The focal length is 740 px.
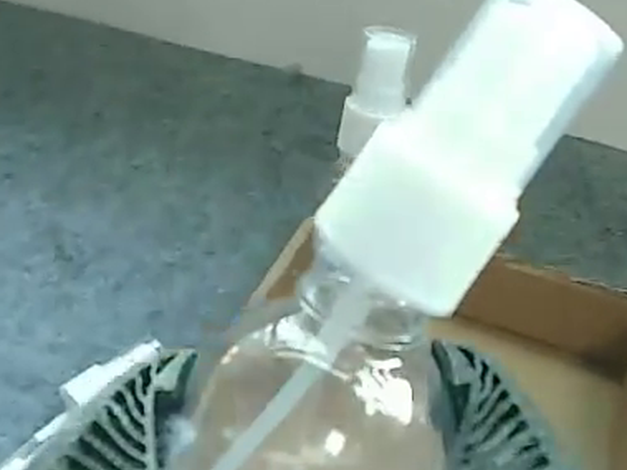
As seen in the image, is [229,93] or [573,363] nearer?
[573,363]

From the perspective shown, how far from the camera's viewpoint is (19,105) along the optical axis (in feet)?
1.50

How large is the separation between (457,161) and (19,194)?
36.0 cm

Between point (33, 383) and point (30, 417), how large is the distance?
16 mm

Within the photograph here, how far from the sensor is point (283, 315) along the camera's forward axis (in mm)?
106

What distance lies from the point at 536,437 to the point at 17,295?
1.002 ft

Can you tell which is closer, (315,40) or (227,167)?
(227,167)

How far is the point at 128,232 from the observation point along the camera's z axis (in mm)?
380

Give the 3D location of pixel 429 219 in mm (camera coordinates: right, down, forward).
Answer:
(14, -2, 88)

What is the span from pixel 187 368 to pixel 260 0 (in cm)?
38.7

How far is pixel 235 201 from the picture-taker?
39.5 cm

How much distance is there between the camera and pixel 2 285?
0.36 meters

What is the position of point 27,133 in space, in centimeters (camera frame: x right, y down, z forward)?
(-16.6, -5.9, 43.9)

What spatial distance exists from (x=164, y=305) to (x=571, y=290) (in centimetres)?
17.9

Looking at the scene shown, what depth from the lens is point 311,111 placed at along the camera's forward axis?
1.476ft

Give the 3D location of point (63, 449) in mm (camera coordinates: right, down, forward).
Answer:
(-29, 25, 89)

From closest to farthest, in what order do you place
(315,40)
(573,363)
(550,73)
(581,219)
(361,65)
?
(550,73) < (361,65) < (573,363) < (581,219) < (315,40)

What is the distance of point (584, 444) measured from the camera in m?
0.29

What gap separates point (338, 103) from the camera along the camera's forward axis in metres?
0.46

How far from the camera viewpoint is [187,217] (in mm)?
387

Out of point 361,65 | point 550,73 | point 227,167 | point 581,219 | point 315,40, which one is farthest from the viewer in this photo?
point 315,40

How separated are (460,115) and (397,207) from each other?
0.043 ft

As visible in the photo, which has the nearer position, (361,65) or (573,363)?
(361,65)
